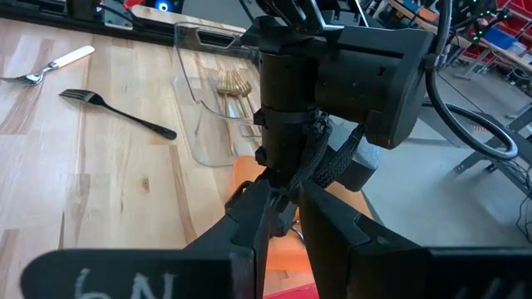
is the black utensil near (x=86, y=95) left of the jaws yes
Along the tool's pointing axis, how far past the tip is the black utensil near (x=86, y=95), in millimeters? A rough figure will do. 302 millimetres
